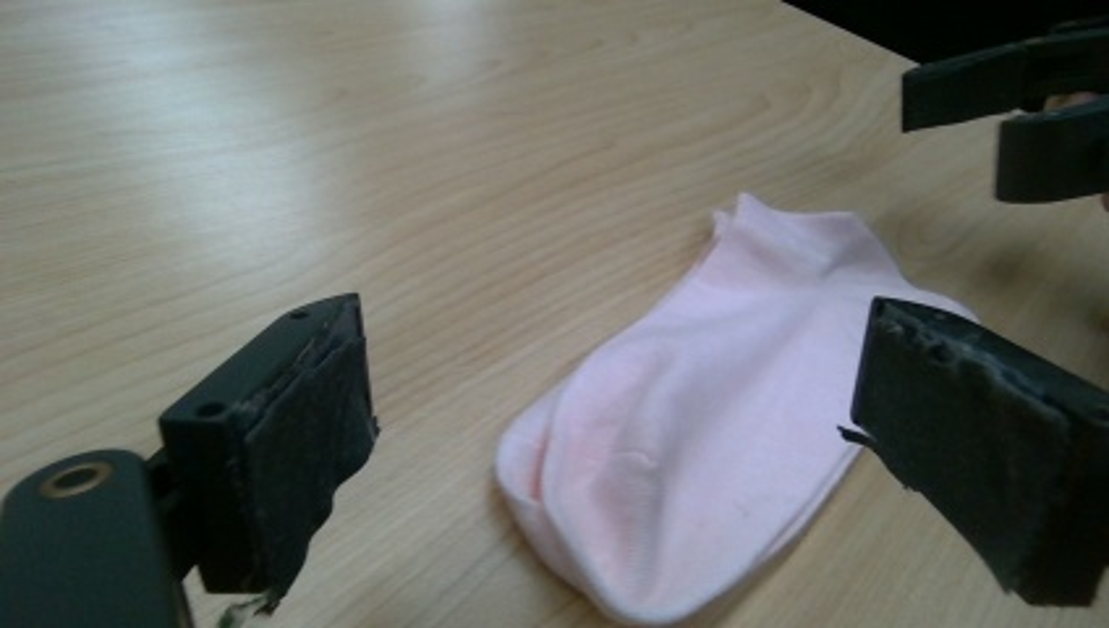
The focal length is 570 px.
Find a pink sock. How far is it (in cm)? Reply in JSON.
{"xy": [670, 464], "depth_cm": 14.5}
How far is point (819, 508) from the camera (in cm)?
15.6
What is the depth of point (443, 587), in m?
0.126
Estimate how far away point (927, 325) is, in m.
0.078
